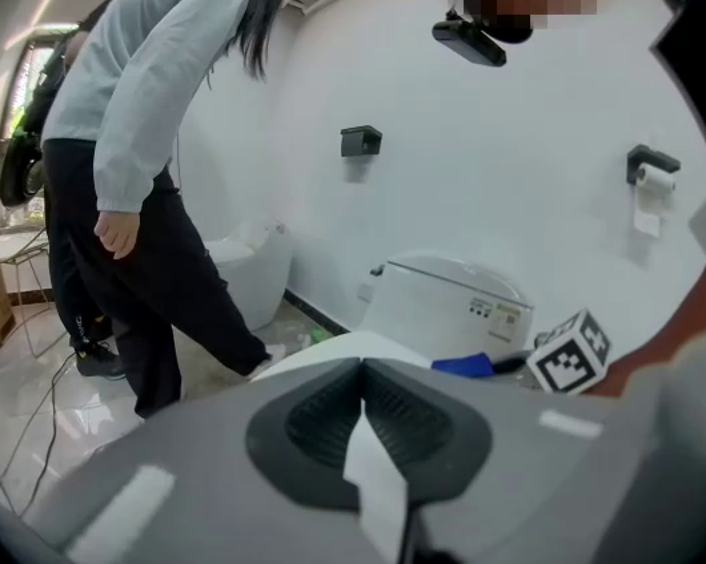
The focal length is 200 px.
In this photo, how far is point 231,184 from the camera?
1.282 metres

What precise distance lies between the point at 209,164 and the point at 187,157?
0.563 feet

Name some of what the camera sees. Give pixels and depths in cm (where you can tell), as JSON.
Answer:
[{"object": "paper holder", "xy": [646, 170]}, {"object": "white bowl", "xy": [248, 269], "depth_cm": 88.3}, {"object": "black bracket", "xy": [360, 141], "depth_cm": 74.5}, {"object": "person", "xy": [147, 80]}]

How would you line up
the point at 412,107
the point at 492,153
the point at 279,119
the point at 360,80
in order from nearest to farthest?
the point at 492,153 < the point at 412,107 < the point at 360,80 < the point at 279,119

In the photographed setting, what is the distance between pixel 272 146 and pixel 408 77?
115.8cm

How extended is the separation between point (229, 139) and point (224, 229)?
27.53 inches

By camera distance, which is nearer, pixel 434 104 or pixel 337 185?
pixel 434 104

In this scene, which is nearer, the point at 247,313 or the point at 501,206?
the point at 501,206

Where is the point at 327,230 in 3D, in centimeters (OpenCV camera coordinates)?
(-14.6, -28.6, 109.0)

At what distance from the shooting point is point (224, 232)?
1380mm

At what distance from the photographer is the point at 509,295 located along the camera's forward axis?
350mm

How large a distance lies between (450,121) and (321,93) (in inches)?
34.68

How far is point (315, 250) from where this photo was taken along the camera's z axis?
3.867 ft

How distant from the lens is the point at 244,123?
1.149 m

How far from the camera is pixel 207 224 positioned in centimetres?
127.5

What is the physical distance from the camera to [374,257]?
92.4 cm

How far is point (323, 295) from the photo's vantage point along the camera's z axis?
3.939ft

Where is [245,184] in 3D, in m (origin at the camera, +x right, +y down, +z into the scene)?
(-0.848, -0.753, 1.352)
